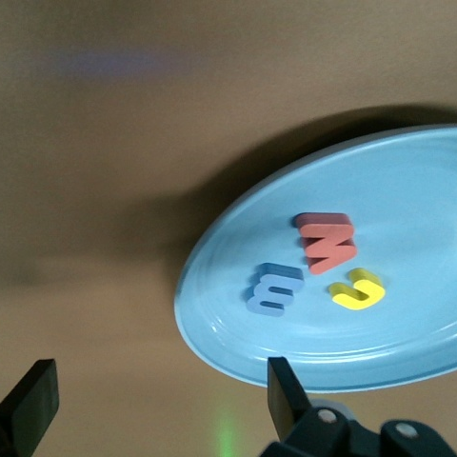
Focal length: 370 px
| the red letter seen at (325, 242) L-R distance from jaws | 7.6 cm to the right. |
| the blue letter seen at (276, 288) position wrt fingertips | 6.0 cm to the right, 2.3 cm up, 4.1 cm forward. |
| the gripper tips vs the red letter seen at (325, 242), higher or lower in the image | Lower. |
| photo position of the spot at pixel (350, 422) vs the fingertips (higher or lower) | Lower. |
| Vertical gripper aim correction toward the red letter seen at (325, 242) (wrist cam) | Up. |
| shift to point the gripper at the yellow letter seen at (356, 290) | 10.5 cm to the right, 2.1 cm up. |
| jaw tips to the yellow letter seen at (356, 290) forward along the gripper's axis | 4.3 cm. |
